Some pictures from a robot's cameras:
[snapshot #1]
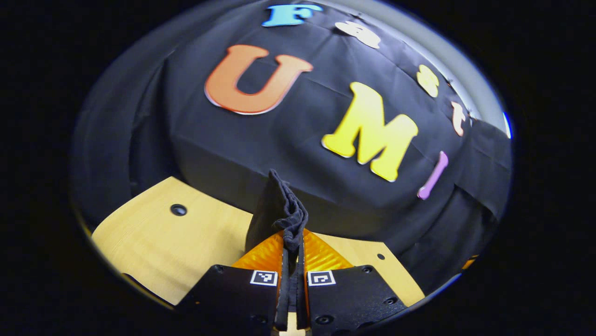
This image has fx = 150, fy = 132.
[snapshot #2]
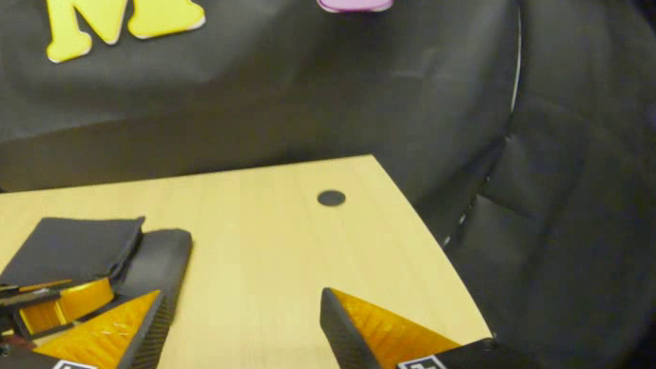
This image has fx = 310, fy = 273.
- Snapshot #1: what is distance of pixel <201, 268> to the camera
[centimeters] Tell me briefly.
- Somewhere near 19.4 centimeters.
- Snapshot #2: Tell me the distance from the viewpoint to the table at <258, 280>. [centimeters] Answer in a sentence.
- I'd say 41.6 centimeters.
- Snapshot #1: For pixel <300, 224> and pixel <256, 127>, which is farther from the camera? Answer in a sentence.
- My answer is pixel <256, 127>.
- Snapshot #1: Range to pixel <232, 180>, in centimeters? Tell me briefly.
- Close to 41.1 centimeters.
